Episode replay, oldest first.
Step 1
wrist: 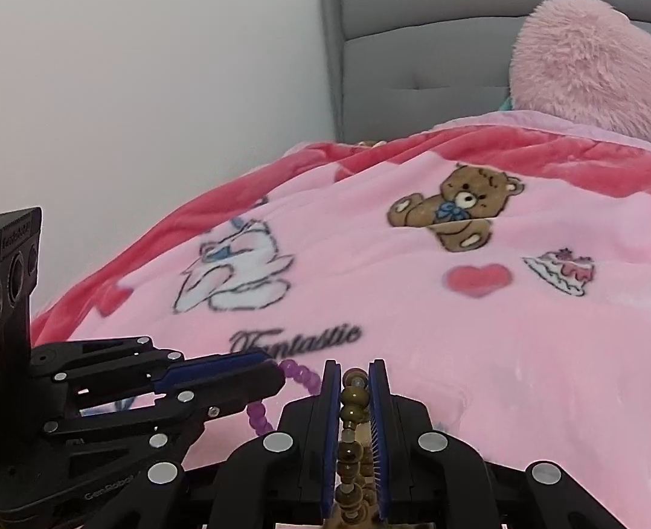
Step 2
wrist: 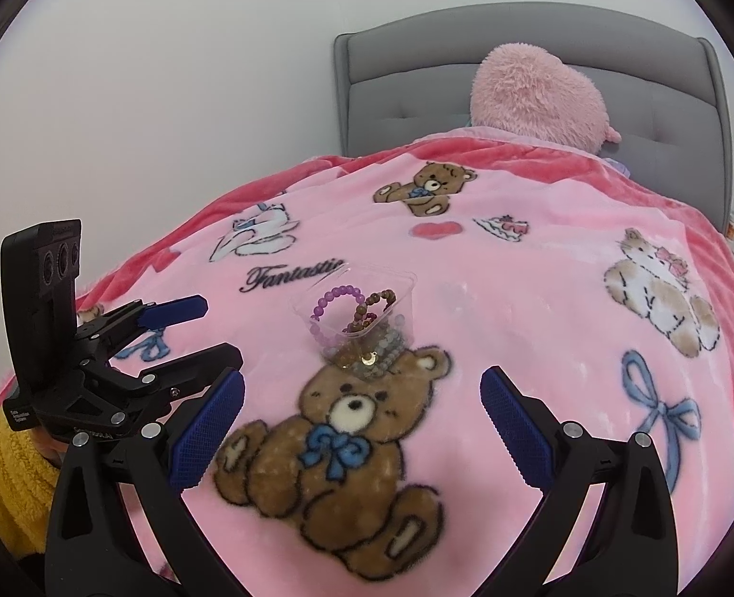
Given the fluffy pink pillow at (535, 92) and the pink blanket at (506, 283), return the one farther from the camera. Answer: That would be the fluffy pink pillow.
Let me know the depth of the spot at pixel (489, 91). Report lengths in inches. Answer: The spot at pixel (489, 91) sits about 22.5 inches away.
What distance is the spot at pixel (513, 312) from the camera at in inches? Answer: The depth is 11.3 inches.
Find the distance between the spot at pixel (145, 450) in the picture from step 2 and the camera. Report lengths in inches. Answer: Somewhere near 2.1 inches.
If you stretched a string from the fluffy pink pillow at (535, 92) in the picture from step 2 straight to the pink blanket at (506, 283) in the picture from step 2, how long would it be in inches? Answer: ~23.3 inches
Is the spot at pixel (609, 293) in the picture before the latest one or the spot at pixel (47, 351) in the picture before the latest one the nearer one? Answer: The nearer one is the spot at pixel (47, 351) in the picture before the latest one.
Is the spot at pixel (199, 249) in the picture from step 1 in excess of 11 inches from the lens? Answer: yes
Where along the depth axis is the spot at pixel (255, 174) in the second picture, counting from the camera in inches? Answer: It's about 37.8 inches away.
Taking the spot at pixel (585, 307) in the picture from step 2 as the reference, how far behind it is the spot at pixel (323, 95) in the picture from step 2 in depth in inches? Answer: Approximately 30.4 inches.
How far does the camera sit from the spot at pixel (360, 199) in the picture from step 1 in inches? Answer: Its depth is about 25.7 inches.
